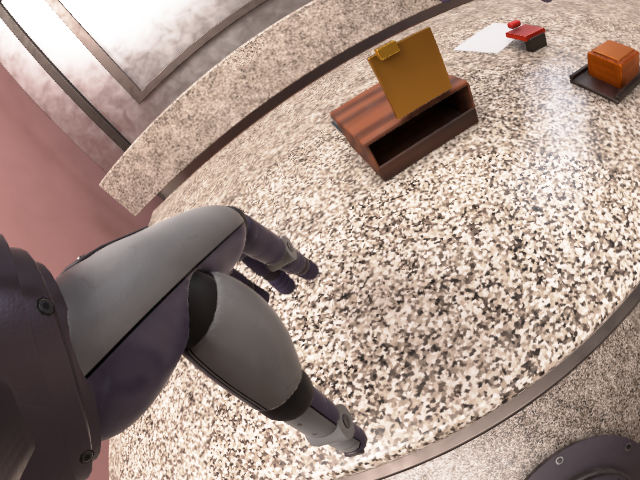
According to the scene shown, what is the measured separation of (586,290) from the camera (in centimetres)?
17.6

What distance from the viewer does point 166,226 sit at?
0.084 meters

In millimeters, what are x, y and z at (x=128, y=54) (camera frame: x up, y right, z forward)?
(767, -792, 831)

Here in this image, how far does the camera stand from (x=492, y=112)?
1.181ft

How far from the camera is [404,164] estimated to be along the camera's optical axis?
0.381 m

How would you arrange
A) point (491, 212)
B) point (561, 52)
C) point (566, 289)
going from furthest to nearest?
point (561, 52) → point (491, 212) → point (566, 289)

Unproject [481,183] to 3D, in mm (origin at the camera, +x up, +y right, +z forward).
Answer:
(68, 194, 305)

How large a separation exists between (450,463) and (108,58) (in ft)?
6.393

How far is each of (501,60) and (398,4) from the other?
710 mm

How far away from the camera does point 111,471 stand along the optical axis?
32.4cm

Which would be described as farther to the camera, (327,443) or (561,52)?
(561,52)

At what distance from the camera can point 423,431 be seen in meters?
0.193

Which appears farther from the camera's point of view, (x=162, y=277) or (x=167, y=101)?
(x=167, y=101)

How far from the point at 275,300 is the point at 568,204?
1.231ft

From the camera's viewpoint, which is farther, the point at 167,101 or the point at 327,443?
the point at 167,101

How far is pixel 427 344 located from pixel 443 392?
48 millimetres

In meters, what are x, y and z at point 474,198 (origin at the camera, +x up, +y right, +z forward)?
(0.048, 0.179, 0.300)

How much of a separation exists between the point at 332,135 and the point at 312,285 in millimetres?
339

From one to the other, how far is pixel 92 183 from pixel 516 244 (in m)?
1.724

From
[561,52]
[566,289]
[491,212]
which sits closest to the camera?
[566,289]

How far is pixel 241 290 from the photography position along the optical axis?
85 mm

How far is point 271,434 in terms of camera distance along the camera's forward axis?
0.846 feet

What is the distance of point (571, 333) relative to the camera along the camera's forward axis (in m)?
0.167
